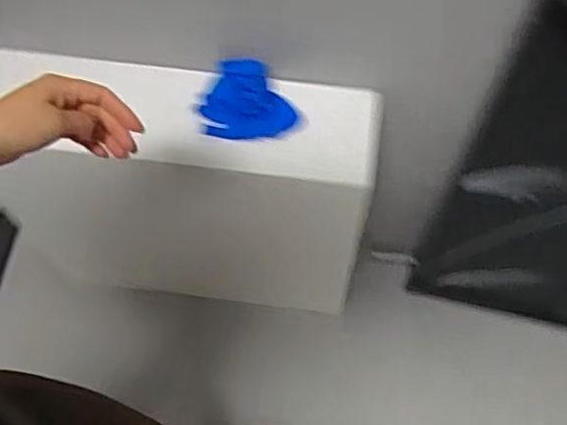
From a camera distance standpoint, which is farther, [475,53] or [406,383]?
[406,383]

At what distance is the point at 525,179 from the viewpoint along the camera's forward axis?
1012 mm

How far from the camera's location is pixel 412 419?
4.790 ft

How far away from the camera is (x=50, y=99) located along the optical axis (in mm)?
559

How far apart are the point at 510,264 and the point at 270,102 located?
2.107 feet

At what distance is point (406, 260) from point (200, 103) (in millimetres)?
686

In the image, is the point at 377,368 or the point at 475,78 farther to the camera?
the point at 377,368

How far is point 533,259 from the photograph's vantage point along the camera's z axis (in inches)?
49.83

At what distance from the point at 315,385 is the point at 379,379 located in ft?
0.50

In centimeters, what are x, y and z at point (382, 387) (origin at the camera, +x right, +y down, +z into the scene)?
(23.5, 41.8, 150.2)

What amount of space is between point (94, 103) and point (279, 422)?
109.2 cm

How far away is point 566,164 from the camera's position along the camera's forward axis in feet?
3.10

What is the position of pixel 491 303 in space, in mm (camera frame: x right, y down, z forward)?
(487, 214, 1477)

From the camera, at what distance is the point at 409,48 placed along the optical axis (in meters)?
0.85

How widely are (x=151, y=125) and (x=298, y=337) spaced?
748 millimetres

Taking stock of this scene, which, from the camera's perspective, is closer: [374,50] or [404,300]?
[374,50]

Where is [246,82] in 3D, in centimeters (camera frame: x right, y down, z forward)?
(-5.7, -20.1, 100.2)

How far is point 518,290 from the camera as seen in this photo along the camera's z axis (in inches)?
55.15

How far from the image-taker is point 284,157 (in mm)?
977

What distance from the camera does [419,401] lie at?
1.47m

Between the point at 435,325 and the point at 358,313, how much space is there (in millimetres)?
185
